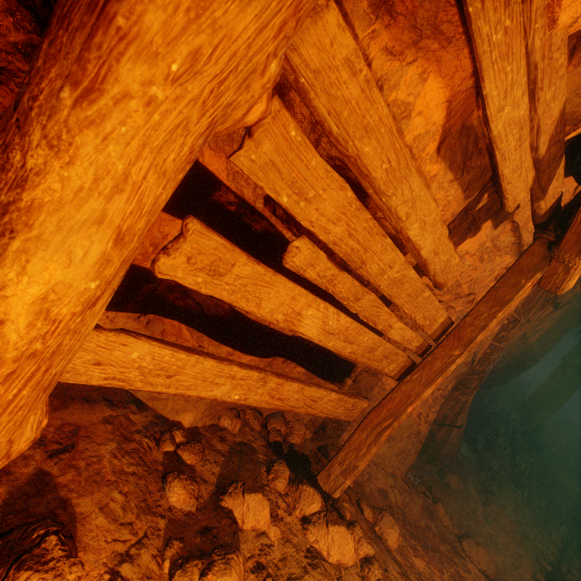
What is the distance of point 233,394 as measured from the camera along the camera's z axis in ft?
5.24

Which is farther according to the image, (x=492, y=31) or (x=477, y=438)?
(x=477, y=438)

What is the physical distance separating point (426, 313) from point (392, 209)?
3.69ft

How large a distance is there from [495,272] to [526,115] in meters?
2.14

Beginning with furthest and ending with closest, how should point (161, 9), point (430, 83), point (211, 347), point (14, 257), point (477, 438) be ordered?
point (477, 438)
point (211, 347)
point (430, 83)
point (14, 257)
point (161, 9)

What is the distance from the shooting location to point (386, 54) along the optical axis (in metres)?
1.40

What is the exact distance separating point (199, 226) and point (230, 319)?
122 centimetres

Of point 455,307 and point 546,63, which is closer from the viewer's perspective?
point 546,63

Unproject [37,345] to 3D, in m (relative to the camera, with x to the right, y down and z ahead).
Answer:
(-0.55, 0.12, 0.63)

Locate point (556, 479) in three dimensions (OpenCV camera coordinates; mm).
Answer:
(5388, 3841, 5895)

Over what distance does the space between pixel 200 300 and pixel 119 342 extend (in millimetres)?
988

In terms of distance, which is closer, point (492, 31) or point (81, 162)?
point (81, 162)

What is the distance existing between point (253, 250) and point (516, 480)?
6.81m

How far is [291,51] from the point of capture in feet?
2.91

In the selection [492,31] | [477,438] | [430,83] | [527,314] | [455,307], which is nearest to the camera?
[492,31]

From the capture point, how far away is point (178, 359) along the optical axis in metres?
1.29

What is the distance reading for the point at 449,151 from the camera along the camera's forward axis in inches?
75.1

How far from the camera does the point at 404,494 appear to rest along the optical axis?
3732 mm

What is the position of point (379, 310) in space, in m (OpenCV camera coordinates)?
(0.59, 0.14, 1.92)

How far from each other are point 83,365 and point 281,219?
1.24 metres

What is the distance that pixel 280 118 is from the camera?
3.24 feet

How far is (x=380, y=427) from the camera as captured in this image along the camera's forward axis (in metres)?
2.48

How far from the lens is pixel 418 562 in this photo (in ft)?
9.75
